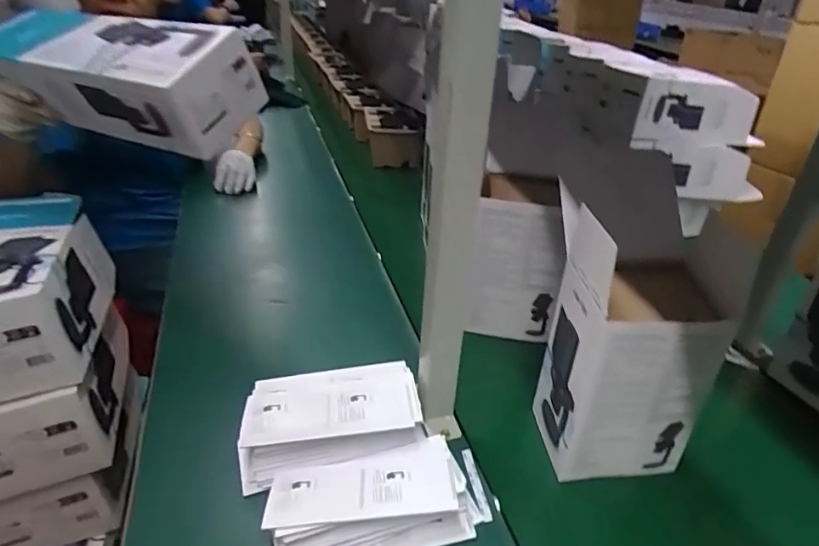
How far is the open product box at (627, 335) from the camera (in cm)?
57.1
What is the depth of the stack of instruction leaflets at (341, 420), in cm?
58.6
